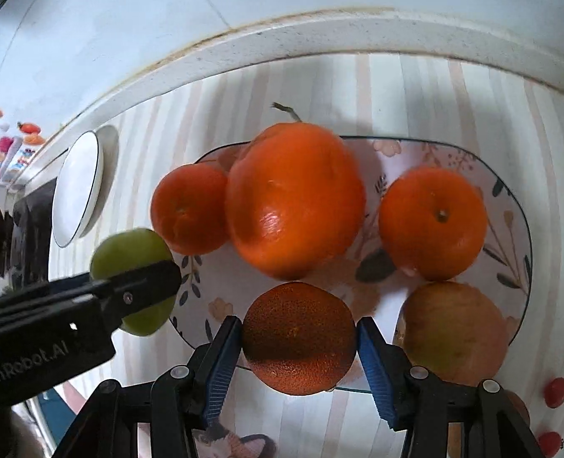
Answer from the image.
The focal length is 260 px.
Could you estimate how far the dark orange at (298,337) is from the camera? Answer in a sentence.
The camera is 9 cm from the dark orange at (298,337).
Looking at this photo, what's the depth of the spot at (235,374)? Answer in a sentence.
It's about 19 cm away.
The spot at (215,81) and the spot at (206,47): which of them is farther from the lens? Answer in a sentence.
The spot at (215,81) lies farther out.
